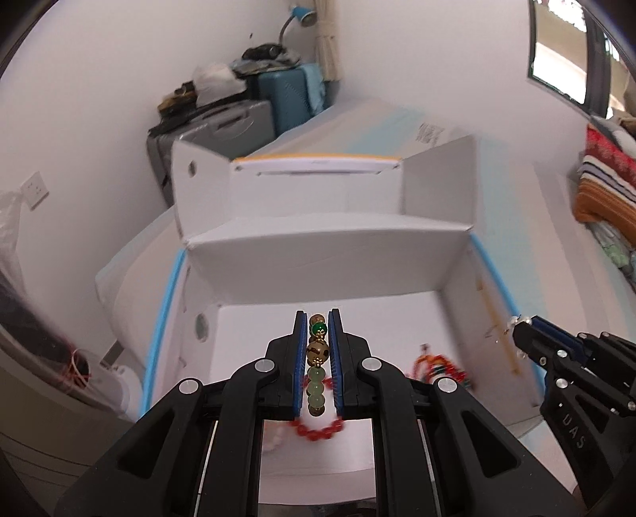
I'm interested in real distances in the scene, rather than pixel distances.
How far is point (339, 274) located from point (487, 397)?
9.57 inches

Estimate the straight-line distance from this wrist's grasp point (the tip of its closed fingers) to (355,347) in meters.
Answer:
0.044

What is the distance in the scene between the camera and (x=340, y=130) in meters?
0.813

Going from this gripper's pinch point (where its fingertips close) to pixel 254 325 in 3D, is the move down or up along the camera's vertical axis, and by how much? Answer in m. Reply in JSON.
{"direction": "down", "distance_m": 0.048}

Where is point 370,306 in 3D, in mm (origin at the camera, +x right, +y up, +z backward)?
(73, -60, -323)

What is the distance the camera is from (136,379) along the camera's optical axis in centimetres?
69.7

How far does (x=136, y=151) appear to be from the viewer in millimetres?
627

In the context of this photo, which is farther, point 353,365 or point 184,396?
point 353,365

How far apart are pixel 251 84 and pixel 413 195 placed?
2.681 ft

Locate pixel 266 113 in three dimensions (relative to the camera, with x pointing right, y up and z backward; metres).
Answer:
(-0.190, 0.564, -0.796)

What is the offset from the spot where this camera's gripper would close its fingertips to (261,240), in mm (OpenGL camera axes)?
(-56, 56, -115)

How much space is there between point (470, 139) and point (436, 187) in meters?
0.107

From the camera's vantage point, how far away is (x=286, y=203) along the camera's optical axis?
45.5cm

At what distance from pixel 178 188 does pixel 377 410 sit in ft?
0.886

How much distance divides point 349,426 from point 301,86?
1149 millimetres

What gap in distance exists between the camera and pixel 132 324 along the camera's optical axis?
31.8 centimetres

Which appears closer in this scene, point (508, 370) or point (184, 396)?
point (184, 396)

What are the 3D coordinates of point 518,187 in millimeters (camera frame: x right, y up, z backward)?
(710, 258, -610)

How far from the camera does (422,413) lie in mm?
61

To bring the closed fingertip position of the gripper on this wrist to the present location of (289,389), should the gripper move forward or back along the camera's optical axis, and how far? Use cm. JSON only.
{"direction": "back", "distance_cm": 6.1}

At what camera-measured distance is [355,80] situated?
1015 mm

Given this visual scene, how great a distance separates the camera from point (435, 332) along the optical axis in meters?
0.290

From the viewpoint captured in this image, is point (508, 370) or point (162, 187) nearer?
point (508, 370)

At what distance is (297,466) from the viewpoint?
7.40 inches

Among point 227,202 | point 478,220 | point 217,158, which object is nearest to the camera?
point 217,158

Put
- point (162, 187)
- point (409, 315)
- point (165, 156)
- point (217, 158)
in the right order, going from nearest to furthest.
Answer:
point (409, 315)
point (217, 158)
point (165, 156)
point (162, 187)

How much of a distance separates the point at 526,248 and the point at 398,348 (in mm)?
432
